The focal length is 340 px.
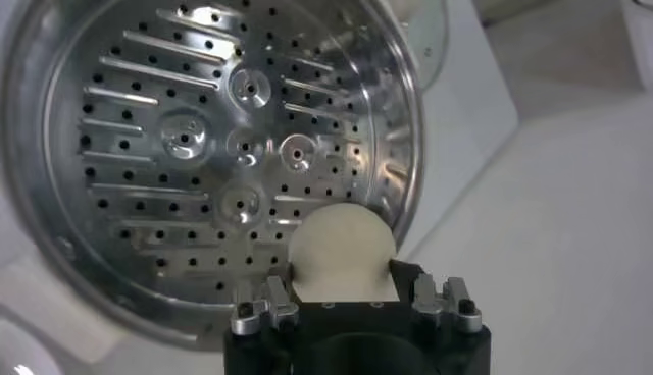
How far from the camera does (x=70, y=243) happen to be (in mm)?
237

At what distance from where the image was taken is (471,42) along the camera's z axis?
0.65 m

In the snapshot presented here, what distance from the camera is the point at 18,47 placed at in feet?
0.57

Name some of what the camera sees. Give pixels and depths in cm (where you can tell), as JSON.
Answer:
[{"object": "perforated tray", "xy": [205, 153], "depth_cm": 28.5}, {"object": "bun", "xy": [340, 252]}]

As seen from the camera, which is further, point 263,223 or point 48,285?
point 263,223

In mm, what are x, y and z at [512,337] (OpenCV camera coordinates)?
(228, 179, 414)

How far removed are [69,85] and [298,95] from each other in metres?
0.18

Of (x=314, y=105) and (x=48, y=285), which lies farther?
(x=314, y=105)

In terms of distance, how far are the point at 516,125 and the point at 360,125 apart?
0.54 metres

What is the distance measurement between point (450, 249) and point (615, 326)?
0.804ft

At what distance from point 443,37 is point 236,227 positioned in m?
0.54

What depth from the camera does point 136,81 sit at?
25.8 cm

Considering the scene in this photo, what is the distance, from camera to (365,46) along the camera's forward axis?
315mm

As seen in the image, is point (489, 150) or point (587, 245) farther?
point (489, 150)

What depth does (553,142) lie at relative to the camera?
635mm

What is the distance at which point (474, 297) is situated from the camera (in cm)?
48.6

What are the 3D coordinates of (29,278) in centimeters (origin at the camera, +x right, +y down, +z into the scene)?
(-17.5, 4.9, 19.4)

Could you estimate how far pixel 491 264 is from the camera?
1.675 feet
